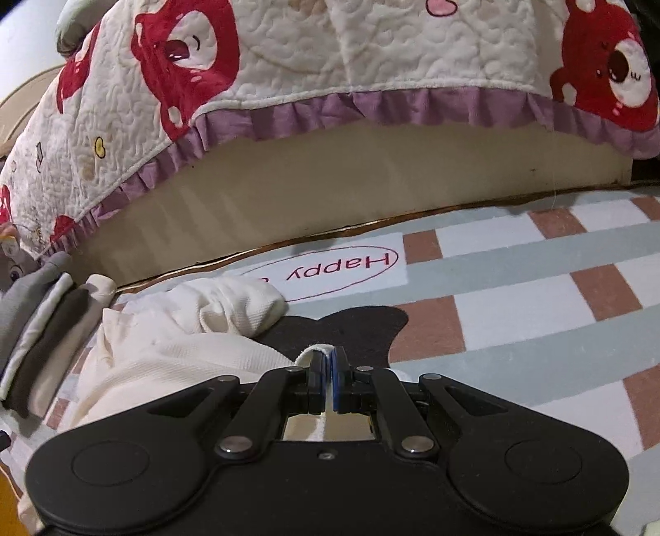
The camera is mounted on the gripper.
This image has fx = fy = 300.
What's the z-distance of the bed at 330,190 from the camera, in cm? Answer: approx. 42.2 centimeters
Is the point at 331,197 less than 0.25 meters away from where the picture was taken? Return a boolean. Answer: false
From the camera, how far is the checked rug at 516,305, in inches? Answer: approx. 9.7 inches
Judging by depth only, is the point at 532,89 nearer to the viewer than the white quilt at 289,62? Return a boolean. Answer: true
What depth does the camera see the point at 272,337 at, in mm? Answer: approx. 330 millimeters
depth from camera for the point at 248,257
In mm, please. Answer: approx. 498 millimeters
